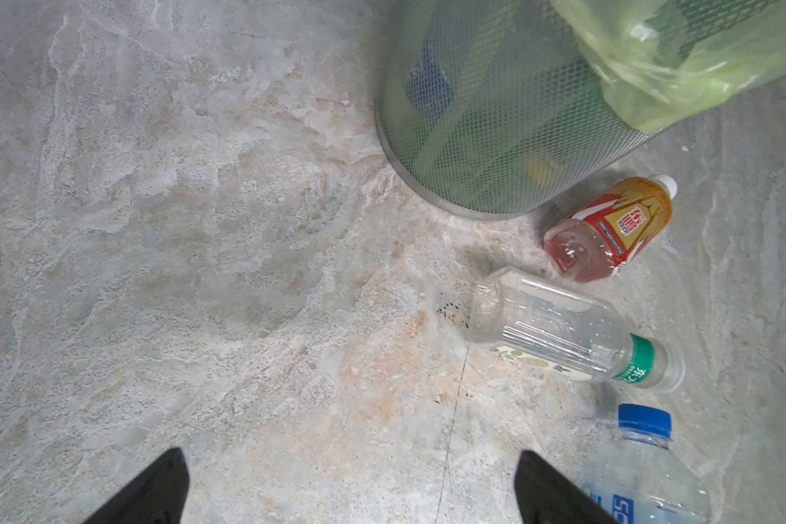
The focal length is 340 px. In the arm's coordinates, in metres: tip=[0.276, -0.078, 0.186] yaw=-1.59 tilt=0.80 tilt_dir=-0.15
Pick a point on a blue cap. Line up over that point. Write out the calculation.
Blue cap: pixel (647, 419)
Spot straight below the gripper: (315, 419)
Gap right in the image ≈ 0.248 m
Gap up in the image ≈ -0.002 m
Image right, in the arm's axes = (cos(yaw), sin(yaw)) = (cos(-1.59), sin(-1.59)) = (-0.019, -1.000)
Image up, in the arm's axes = (-sin(yaw), cos(yaw)) = (1.000, -0.019)
Move = gap right · image right + gap up · image up = 0.248 · (-0.019, -1.000) + (-0.002) · (1.000, -0.019) = (-0.007, -0.248) m
Target = tip + move = (0.276, -0.078) + (-0.007, -0.248) = (0.269, -0.326) m
Distance to move = √((-0.007)² + (-0.248)²) = 0.248 m
Lined up already (within 0.02 m)? 0.248 ≥ 0.02, so no
